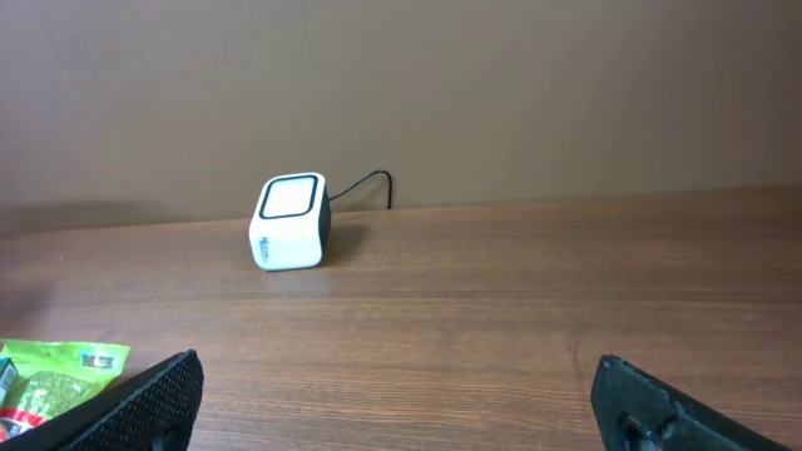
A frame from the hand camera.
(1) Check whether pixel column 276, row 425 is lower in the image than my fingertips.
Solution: yes
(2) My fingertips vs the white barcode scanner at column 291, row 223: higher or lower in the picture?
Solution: lower
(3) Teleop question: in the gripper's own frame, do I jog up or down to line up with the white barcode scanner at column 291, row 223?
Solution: down
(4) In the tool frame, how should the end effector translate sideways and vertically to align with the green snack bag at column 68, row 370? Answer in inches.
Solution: left by 11.7 inches and down by 7.9 inches
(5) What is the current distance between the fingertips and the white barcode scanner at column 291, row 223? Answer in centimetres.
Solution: roughly 42.3 centimetres
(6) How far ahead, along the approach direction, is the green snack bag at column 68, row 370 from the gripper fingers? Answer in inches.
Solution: roughly 7.9 inches
